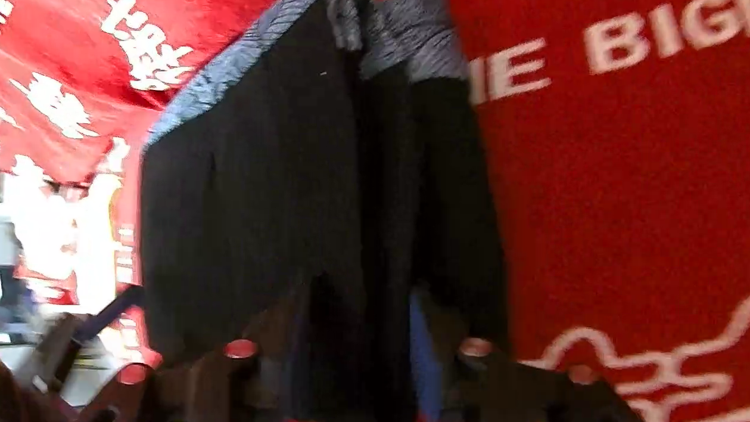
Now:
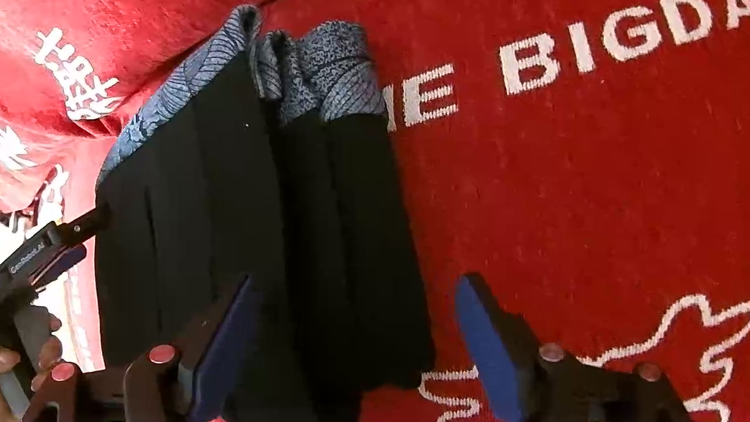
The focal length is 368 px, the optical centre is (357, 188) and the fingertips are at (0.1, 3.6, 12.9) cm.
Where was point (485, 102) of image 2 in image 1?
[573, 79]
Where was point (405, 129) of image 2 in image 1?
[493, 102]
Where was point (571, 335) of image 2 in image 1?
[645, 326]
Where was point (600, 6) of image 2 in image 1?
out of view
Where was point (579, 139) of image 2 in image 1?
[665, 121]
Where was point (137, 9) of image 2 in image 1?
out of view
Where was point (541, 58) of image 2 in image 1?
[626, 39]
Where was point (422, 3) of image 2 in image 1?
out of view
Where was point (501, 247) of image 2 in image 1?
[585, 229]
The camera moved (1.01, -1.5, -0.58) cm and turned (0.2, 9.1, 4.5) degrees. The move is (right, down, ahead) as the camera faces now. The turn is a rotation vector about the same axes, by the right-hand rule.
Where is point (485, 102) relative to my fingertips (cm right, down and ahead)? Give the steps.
Match in image 1: (573, 79)
Lens distortion: too large to triangulate
Estimated depth ≈ 15.3 cm
Right of the camera ≈ 5.7 cm
Down from the camera ≈ -3.8 cm
From the fingertips = (right, down, depth) − fingertips = (5.7, -3.8, 15.3) − (0.1, 3.6, 12.9) = (5.6, -7.4, 2.4) cm
If I closed now, would that point be between the fingertips? no
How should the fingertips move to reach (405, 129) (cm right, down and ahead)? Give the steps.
Match in image 1: (493, 102)
Lens distortion: too large to triangulate
Estimated depth ≈ 17.2 cm
Right of the camera = (x − centre x) × depth ÷ focal length = (405 − 357) × 17.2 ÷ 368 = 2.2 cm
Down from the camera = (y − centre y) × depth ÷ focal length = (129 − 188) × 17.2 ÷ 368 = -2.8 cm
From the fingertips = (right, down, depth) − fingertips = (2.2, -2.8, 17.2) − (0.1, 3.6, 12.9) = (2.1, -6.4, 4.3) cm
If I closed now, would that point be between the fingertips? no
